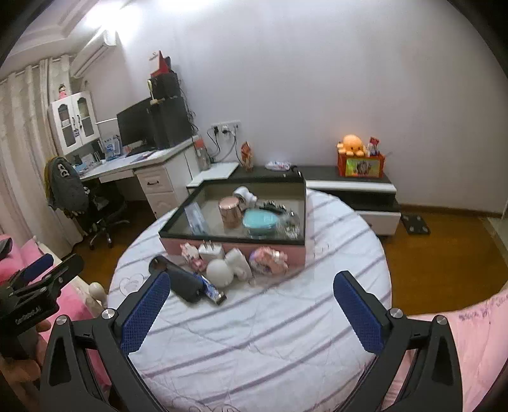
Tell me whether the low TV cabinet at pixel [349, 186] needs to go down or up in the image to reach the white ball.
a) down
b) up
a)
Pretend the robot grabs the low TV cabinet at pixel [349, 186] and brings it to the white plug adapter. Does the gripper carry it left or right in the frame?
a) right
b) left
b)
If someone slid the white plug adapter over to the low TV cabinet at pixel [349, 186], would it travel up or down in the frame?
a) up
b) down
a)
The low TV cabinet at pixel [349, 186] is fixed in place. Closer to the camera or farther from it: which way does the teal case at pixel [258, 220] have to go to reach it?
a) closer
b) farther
b)
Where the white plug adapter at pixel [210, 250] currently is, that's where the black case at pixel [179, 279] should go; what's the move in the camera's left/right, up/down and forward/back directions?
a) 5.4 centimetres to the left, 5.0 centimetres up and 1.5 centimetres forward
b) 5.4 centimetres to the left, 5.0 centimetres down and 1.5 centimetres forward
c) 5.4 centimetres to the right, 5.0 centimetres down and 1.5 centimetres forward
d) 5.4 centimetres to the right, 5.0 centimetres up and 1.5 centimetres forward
d)
